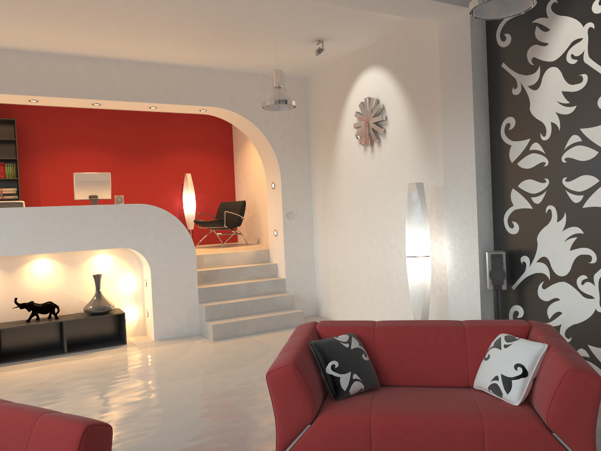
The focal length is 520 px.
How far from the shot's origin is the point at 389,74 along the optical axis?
19.7 feet

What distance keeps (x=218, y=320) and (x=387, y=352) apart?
143 inches

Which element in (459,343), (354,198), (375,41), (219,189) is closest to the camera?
(459,343)

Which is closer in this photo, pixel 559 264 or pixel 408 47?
pixel 559 264

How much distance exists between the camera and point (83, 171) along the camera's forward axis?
896 cm

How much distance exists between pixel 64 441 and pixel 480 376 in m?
2.35

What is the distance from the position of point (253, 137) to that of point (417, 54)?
2.84 m

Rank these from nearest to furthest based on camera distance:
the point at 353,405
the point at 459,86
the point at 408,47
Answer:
the point at 353,405 → the point at 459,86 → the point at 408,47

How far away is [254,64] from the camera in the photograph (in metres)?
6.84

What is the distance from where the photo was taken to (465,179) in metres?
4.82

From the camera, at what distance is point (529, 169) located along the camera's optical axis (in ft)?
14.6

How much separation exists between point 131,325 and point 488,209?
4.72 m

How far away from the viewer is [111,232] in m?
6.34

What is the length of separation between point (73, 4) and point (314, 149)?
375 centimetres

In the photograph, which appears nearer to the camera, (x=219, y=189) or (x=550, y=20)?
(x=550, y=20)

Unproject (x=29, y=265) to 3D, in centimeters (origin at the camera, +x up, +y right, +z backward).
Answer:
(-48, -328, -631)

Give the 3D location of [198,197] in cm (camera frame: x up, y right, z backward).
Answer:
(54, -195, -996)

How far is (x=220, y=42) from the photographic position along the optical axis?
5898mm

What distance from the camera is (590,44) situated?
12.9 feet

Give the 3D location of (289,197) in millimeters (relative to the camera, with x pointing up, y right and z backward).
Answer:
(411, -165, -7514)

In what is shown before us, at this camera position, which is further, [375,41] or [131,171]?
[131,171]

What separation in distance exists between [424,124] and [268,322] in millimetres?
3183

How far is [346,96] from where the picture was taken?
22.2ft
